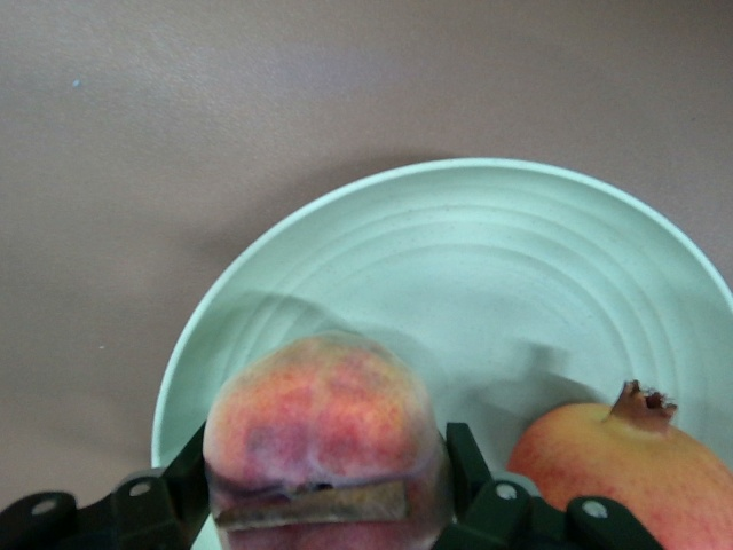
Using depth, how far is the peach @ <322, 418> from the green plate @ <481, 274>?
[A] 8.7 centimeters [B] 25.4 centimeters [C] 17.8 centimeters [D] 12.5 centimeters
[A]
Which is closer: the peach @ <322, 418>, point <203, 230>?
[A] point <203, 230> [B] the peach @ <322, 418>
[B]
Which object, the red-yellow apple @ <630, 464> or the green plate @ <481, 274>, has more distance to the camera?
[A] the red-yellow apple [B] the green plate
[B]
Can you see whether point <353, 354> or point <538, 89> is farther from the camera?
[A] point <538, 89> [B] point <353, 354>
[A]
Tell me the distance from the camera to point <456, 39>.
[A] 11.0 centimeters [B] 22.8 centimeters [C] 15.8 centimeters
[C]
What's the camera depth reading for point <452, 185>?
[A] 15.0 centimeters [B] 29.3 centimeters [C] 41.1 centimeters [D] 20.9 centimeters
[A]
Can you tell how far point <285, 254> is from the camera?
[A] 26.4 centimeters [B] 15.4 centimeters
[B]
Kindly provide the distance between the red-yellow apple @ <630, 464> and point <452, 185>.
[A] 31.7 centimeters [B] 18.2 centimeters [C] 55.4 centimeters [D] 10.4 centimeters
[D]
